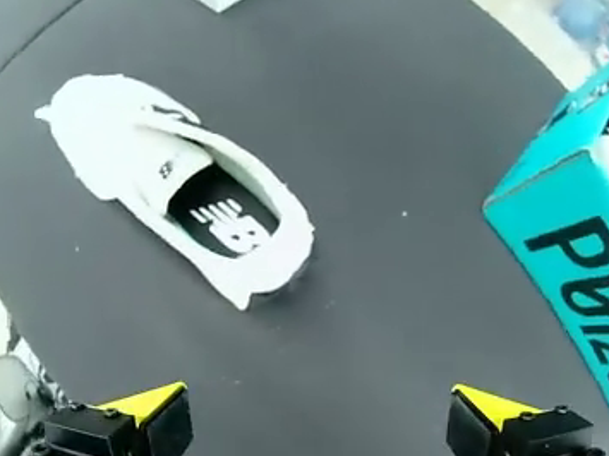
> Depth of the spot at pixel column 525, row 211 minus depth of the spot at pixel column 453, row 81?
-90 mm.
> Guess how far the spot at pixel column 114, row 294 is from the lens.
291 mm.
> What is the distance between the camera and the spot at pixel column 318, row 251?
315 mm.
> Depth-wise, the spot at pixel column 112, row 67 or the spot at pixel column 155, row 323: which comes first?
The spot at pixel column 155, row 323.
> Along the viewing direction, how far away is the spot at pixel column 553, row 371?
308 mm.
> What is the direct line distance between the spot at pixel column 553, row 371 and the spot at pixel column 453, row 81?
349 mm.
